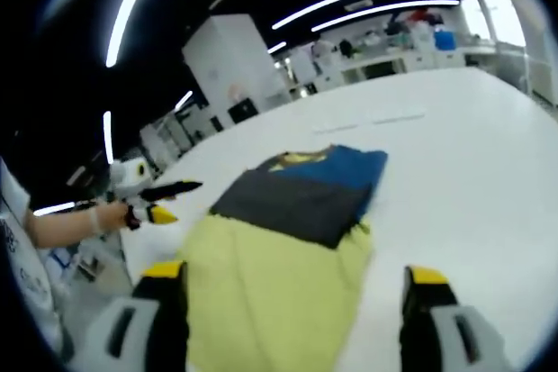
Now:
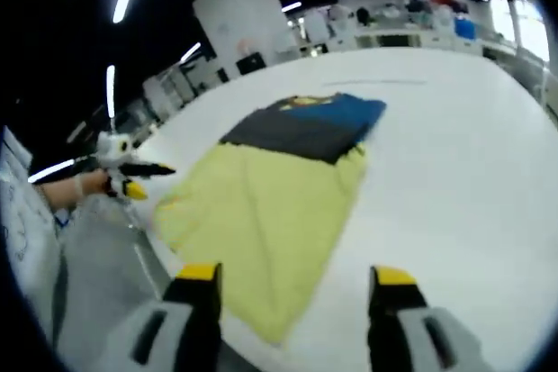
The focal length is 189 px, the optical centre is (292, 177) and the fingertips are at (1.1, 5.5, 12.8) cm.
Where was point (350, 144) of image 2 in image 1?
[352, 219]
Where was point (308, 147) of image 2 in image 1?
[304, 225]
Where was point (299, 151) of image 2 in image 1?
[294, 231]
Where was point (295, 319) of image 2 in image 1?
out of view
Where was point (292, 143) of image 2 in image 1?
[287, 220]
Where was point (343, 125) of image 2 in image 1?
[341, 192]
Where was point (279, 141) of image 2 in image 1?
[271, 217]
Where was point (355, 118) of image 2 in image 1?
[355, 180]
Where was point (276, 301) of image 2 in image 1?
out of view
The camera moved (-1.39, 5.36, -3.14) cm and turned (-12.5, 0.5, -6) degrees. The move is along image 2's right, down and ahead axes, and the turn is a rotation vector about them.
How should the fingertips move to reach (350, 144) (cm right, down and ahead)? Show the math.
Same point in image 1: (352, 219)
Lens distortion: too large to triangulate
Estimated depth ≈ 24.3 cm
Right of the camera ≈ 7.8 cm
Down from the camera ≈ -4.4 cm
From the fingertips = (right, down, depth) − fingertips = (7.8, -4.4, 24.3) − (1.1, 5.5, 12.8) = (6.7, -9.9, 11.5) cm
Between the fingers? no
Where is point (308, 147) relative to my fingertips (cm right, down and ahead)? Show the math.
Same point in image 1: (304, 225)
Lens distortion: small
Without the rotation = (304, 225) rotated by (12.5, -0.5, 6) degrees = (299, 184)
Parallax in y = 184 − 147 = 37 px
Pixels from centre = 184 − 177 = 7 px
Depth = (focal length × move down − pixels from centre × move ahead) / parallax = (189 × 5.36 − 7 × (-3.14)) / 37 = (1013.04 − (-21.98)) / 37 = 1035.02 / 37 = 28.0 cm
Right of the camera = (x − centre x) × depth / focal length = (308 − 292) × 28.0 / 189 = 2.4 cm
Down from the camera = (y − centre y) × depth / focal length = (147 − 177) × 28.0 / 189 = -4.4 cm
From the fingertips = (right, down, depth) − fingertips = (2.4, -4.4, 28.0) − (1.1, 5.5, 12.8) = (1.3, -9.9, 15.2) cm
Between the fingers? no
